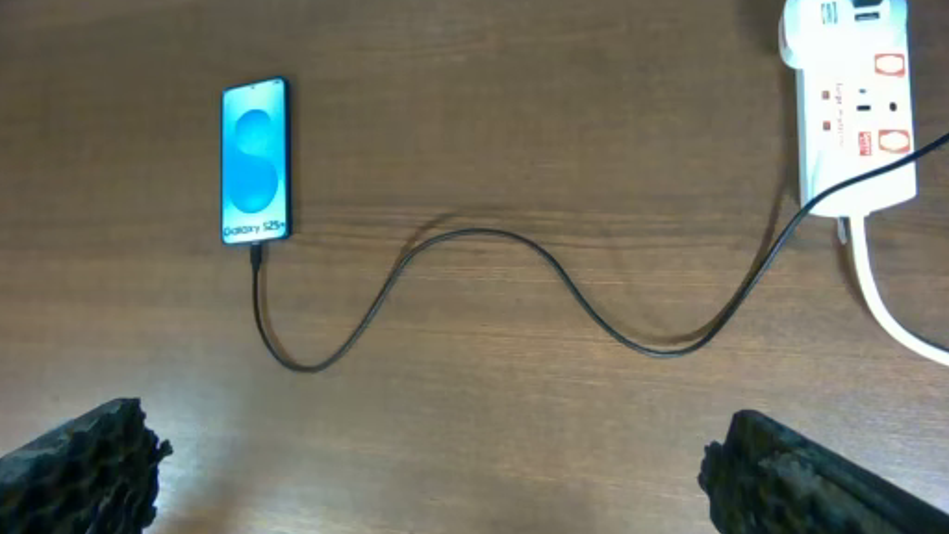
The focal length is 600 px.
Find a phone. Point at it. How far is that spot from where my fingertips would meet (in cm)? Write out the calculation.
Where the fingertips would meet: at (438, 436), depth ≈ 9.5 cm
Phone: at (256, 188), depth ≈ 57.2 cm
Ahead = object depth - fingertip depth = 57.2 - 9.5 = 47.7 cm
Right of the fingertips ≈ -17.4 cm
Down from the fingertips ≈ -6.0 cm
Distance = √(ahead² + right² + down²) = √(47.7² + (-17.4)² + (-6.0)²) = 51.1 cm
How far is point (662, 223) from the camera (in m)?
0.463
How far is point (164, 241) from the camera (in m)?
0.608
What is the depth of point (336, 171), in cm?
55.9
